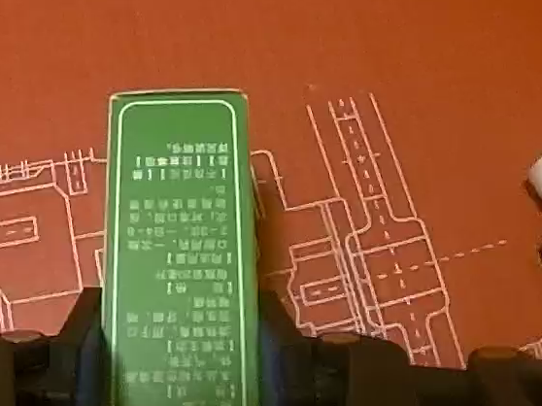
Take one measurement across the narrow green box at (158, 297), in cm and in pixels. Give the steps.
True span ≈ 2.9 cm
Endpoints: (103, 298), (257, 296)
Span in the image = √((257 − 103)² + (298 − 296)²) = 154 px
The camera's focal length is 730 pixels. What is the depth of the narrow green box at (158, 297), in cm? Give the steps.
Depth = focal length × true span / span in the image = 730 × 2.9 / 154 = 13.7 cm
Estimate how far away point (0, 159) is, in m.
0.213
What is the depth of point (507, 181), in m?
0.206
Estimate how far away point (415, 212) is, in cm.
20.3
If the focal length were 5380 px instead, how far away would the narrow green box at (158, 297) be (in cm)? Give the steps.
Depth = focal length × true span / span in the image = 5380 × 2.9 / 154 = 101.3 cm
